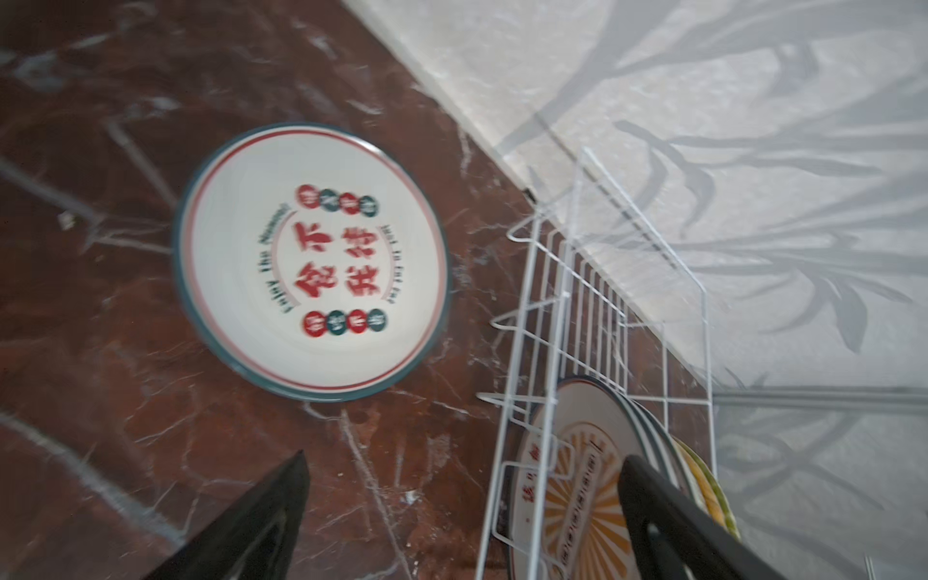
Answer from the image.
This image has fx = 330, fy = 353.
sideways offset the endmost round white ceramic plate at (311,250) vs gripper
About 11.6 centimeters left, I think.
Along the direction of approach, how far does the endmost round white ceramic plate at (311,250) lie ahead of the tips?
About 17.2 centimeters along the axis.
